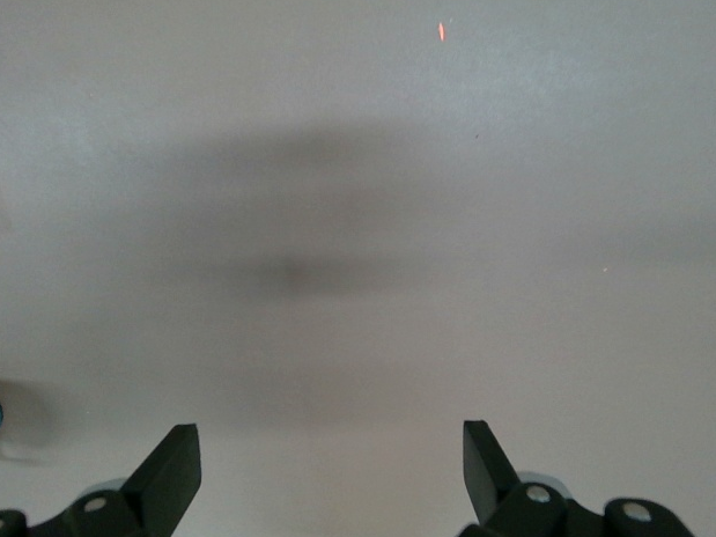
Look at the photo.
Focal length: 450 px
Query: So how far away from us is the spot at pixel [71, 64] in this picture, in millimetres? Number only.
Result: 350
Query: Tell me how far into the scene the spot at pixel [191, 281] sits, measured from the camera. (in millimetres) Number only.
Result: 400
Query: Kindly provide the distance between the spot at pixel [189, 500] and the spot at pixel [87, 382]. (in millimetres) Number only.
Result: 379
